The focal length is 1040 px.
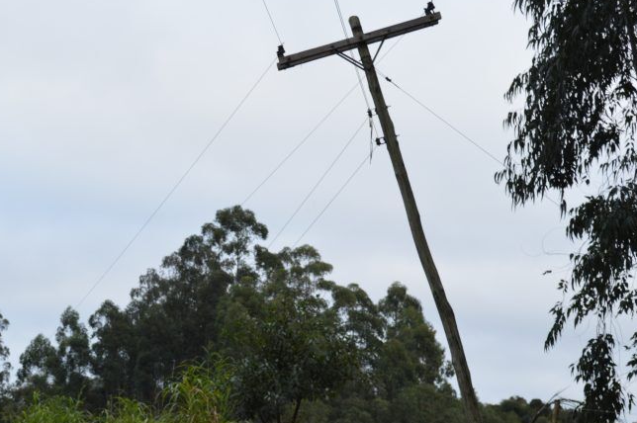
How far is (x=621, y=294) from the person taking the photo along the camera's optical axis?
1460 cm

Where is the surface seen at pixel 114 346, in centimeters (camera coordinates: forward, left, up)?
(4239, 840, -555)

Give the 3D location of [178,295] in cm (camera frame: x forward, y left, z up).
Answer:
(4265, 576, -344)

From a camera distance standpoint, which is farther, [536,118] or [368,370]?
[368,370]

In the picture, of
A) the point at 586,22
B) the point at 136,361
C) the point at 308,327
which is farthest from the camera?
the point at 136,361

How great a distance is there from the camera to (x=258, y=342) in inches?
751

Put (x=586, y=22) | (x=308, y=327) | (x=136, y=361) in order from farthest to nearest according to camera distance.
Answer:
(x=136, y=361) → (x=308, y=327) → (x=586, y=22)

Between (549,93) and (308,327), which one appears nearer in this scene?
(549,93)

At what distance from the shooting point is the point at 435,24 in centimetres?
1672

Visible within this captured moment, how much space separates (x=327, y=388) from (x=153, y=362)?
23.8 meters

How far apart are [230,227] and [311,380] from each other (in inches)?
965

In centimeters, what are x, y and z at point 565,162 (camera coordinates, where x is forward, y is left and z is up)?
(1482, -343, 68)

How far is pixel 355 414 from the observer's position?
147 feet

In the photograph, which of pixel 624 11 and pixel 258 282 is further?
pixel 258 282

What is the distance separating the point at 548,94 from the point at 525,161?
1009 millimetres

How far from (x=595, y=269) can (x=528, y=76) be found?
2.85 metres

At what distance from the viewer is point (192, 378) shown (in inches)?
801

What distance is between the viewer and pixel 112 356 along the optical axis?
140 ft

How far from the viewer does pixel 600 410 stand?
48.1ft

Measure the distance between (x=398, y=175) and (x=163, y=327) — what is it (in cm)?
2668

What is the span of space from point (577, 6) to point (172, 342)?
30519 millimetres

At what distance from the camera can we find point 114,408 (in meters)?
23.8

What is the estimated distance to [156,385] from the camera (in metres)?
41.3
